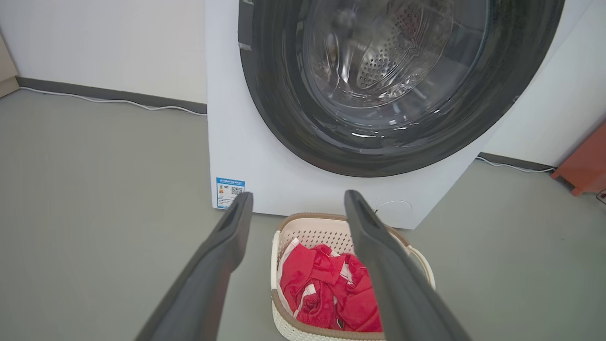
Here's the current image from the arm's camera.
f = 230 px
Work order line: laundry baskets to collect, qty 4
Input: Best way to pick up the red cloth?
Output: Pinch a loose fold and lift slowly.
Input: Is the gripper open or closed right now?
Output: The gripper is open, with a clear gap between its two fingers.
Input: Tell me which of point 113,52 and point 80,298 is more distant from the lens.
Output: point 113,52
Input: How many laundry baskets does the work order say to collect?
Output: 4 baskets
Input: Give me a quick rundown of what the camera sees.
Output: A white front-loading washing machine with a dark round door stands on a grey floor against a white wall. In front of it is a cream basket with a tan rim holding red fabric. Two dark gripper fingers reach in from the bottom of the frame.
